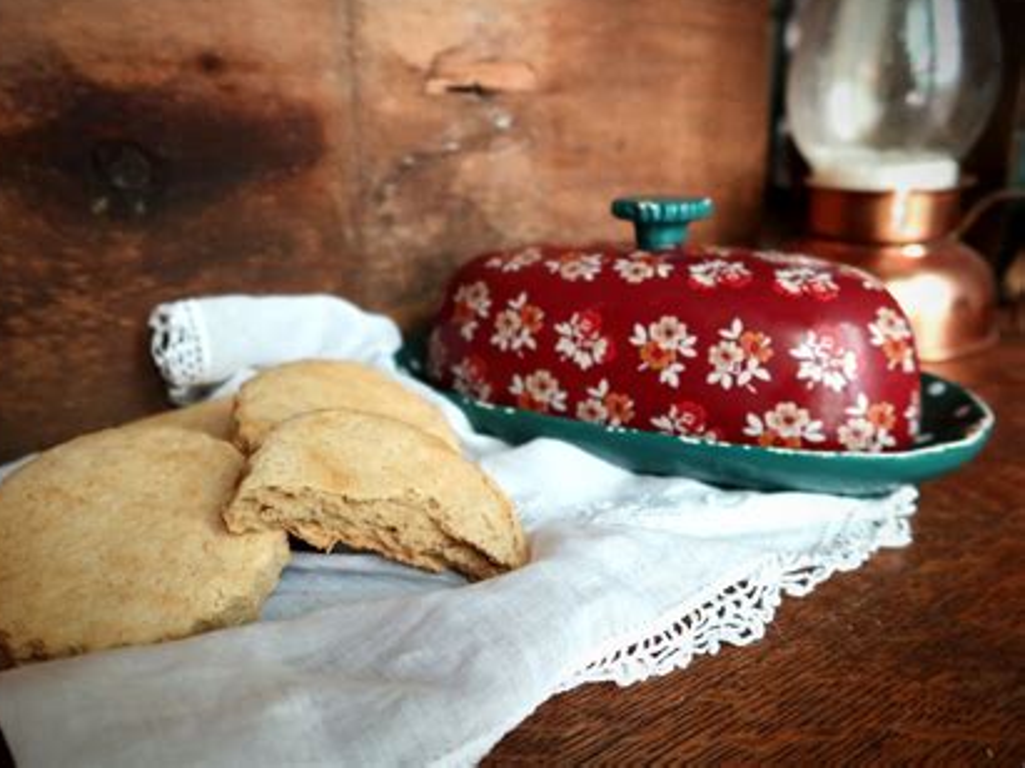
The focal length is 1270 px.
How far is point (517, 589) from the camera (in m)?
0.310
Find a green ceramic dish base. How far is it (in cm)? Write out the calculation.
Position in the image: (751, 462)
Edges: (397, 362), (971, 457)
Size in pixels = √((971 - 397)² + (457 - 362)²) = 582 px
Real size ≈ 18.1 cm
Distance from the camera = focal length · real size / size in pixels = 1270 · 18.1 / 582 = 39.5 cm
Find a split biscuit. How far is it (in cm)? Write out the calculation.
Position in the image: (377, 494)
Edges: (248, 465), (522, 532)
Size in pixels = √((522 - 248)² + (532 - 465)²) = 282 px
Real size ≈ 7.2 cm
Distance from the camera = focal length · real size / size in pixels = 1270 · 7.2 / 282 = 32.4 cm
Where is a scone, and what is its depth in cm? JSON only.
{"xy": [113, 547], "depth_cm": 30.7}
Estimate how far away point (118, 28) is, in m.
0.444
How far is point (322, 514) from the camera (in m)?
0.322
